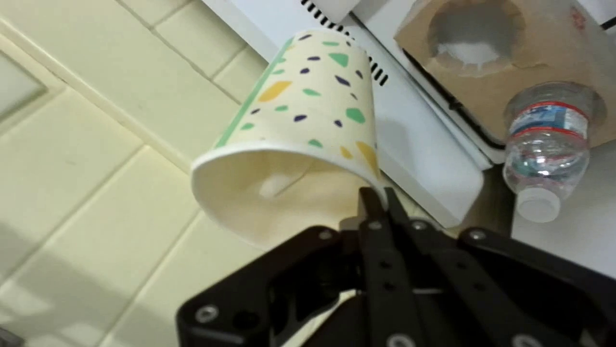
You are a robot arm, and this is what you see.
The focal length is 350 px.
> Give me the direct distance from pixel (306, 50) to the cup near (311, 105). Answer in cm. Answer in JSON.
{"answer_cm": 6.1}
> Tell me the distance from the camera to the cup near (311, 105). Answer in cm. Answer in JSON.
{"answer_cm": 15.9}
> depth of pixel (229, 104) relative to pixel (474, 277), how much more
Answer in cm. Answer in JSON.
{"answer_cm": 31.0}
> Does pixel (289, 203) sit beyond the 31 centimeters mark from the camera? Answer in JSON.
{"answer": false}
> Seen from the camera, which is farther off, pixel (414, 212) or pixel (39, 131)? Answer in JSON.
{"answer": "pixel (414, 212)"}
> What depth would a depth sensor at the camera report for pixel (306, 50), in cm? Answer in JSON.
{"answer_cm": 20.4}
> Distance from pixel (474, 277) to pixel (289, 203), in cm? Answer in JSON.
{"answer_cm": 13.5}
